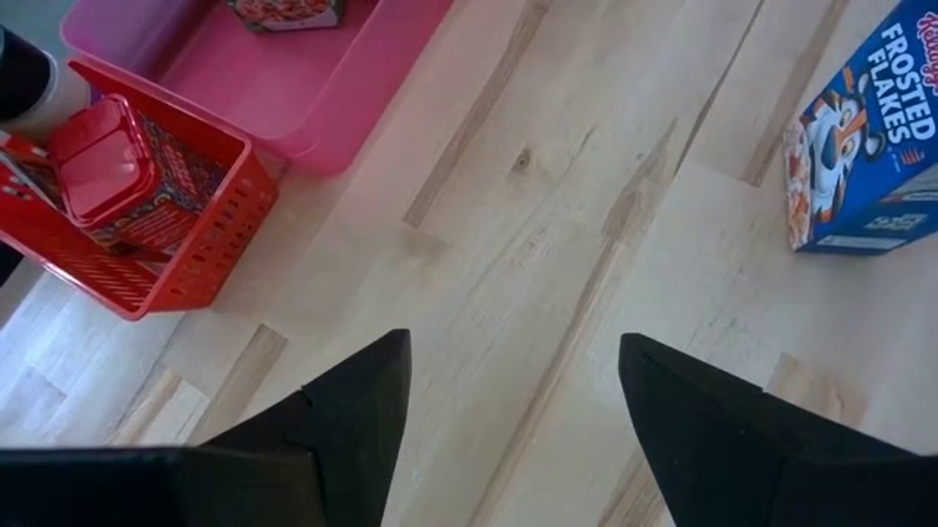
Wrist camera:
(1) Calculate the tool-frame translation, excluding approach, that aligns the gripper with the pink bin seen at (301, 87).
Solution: Move 131 mm left and 62 mm up.
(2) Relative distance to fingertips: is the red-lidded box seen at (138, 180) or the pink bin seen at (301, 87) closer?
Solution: It would be the red-lidded box.
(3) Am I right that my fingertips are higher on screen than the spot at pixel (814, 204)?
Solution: No.
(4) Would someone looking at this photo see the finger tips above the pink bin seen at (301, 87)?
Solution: No.
